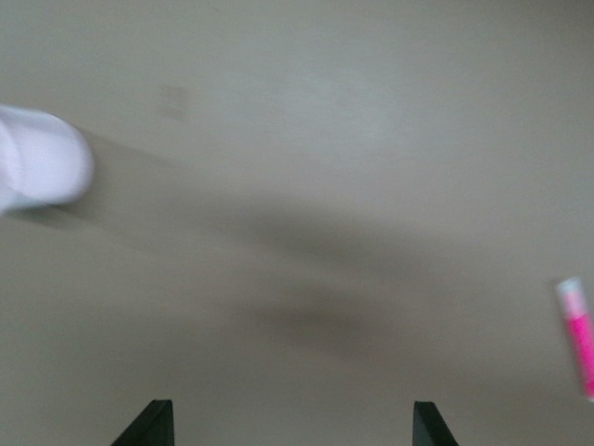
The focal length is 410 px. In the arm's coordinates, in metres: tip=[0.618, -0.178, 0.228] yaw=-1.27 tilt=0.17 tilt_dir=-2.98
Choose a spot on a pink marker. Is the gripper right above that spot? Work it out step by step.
Pink marker: at (570, 291)
Spot straight below the gripper: (314, 259)
Offset right in the picture ≈ 0.248 m
Offset up in the picture ≈ -0.037 m
Picture right, in the arm's axes = (cos(yaw), sin(yaw)) = (cos(-1.27), sin(-1.27)) = (0.296, -0.955)
Picture up, in the arm's axes = (-sin(yaw), cos(yaw)) = (0.955, 0.296)
Move = offset right * picture right + offset up * picture up = 0.248 * (0.296, -0.955) + (-0.037) * (0.955, 0.296) = (0.038, -0.248) m
New position = tip + move = (0.618, -0.178) + (0.038, -0.248) = (0.656, -0.426) m
Distance to move = sqrt(0.038^2 + (-0.248)^2) = 0.251 m
Lined up (within 0.02 m)? 0.251 >= 0.02, so no
